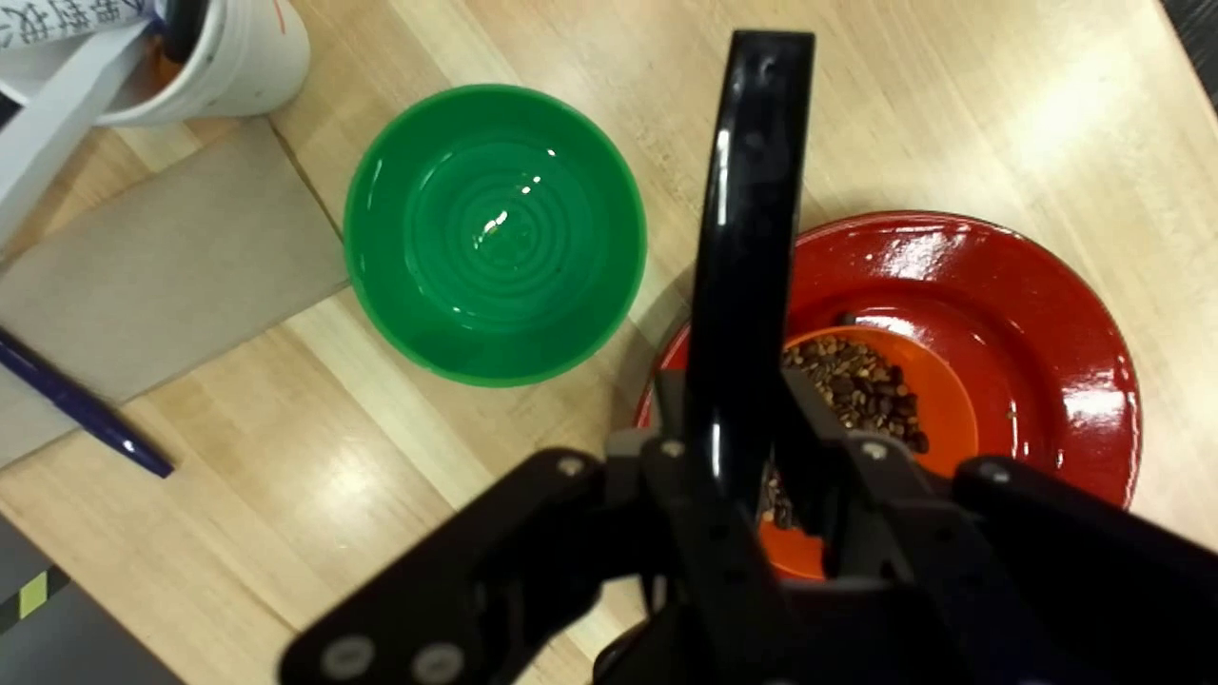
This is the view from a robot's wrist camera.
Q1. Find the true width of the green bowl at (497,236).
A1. 119 mm.

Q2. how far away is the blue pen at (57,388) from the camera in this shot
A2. 320 mm.

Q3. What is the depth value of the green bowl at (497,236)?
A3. 317 mm.

